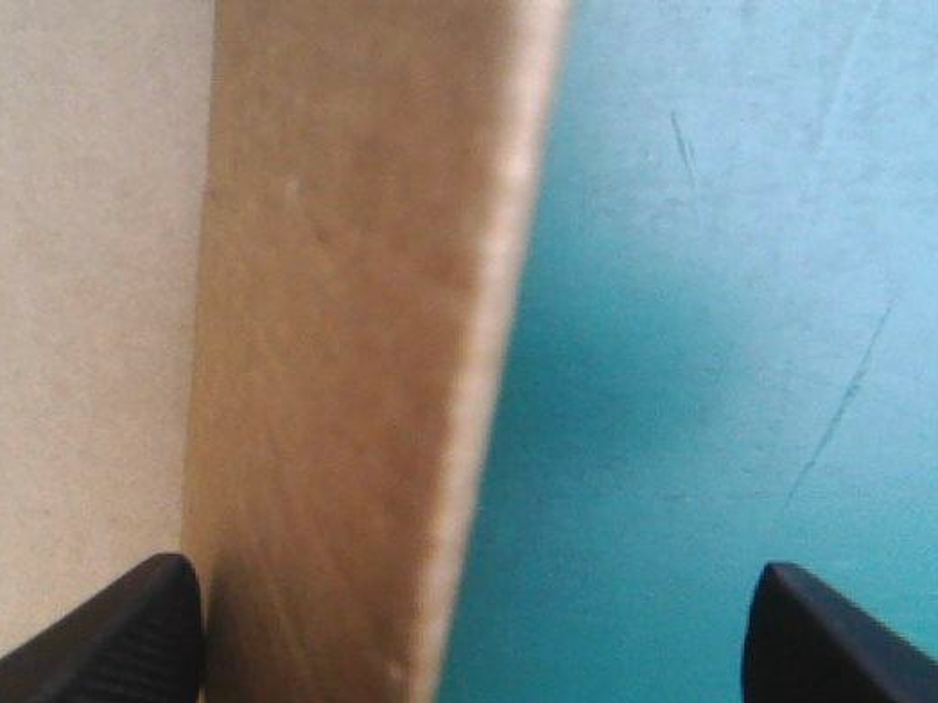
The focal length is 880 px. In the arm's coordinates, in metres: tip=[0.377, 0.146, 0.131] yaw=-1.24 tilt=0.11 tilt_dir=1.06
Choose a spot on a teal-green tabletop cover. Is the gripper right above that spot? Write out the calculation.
Teal-green tabletop cover: pixel (777, 354)
Spot straight below the gripper: (491, 486)
Offset right in the picture: about 0.051 m
Offset up in the picture: about 0.027 m
Picture right, in the arm's axes = (cos(yaw), sin(yaw)) = (cos(-1.24), sin(-1.24)) = (0.325, -0.946)
Picture up, in the arm's axes = (-sin(yaw), cos(yaw)) = (0.946, 0.325)
Move = offset right * picture right + offset up * picture up = 0.051 * (0.325, -0.946) + 0.027 * (0.946, 0.325) = (0.042, -0.039) m
Target = tip + move = (0.377, 0.146) + (0.042, -0.039) = (0.419, 0.107) m
Distance to move = sqrt(0.042^2 + (-0.039)^2) = 0.057 m
Lined up (within 0.02 m)? 0.057 >= 0.02, so no
